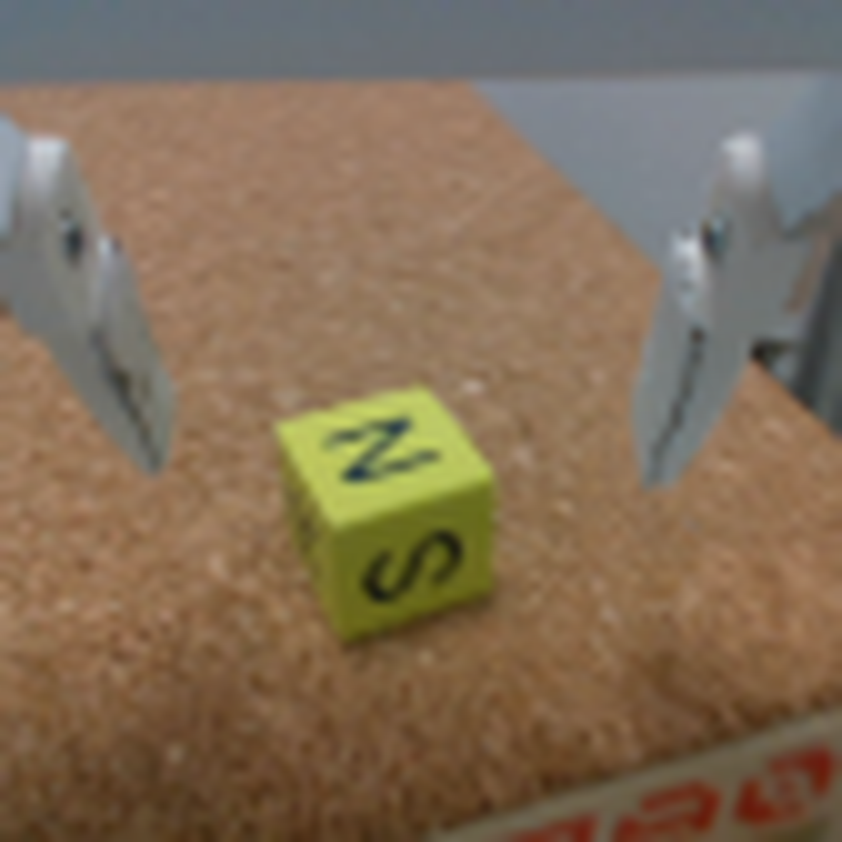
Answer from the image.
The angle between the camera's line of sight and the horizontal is 38 deg.
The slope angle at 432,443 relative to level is 0 deg.
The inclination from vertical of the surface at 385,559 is 1 deg.
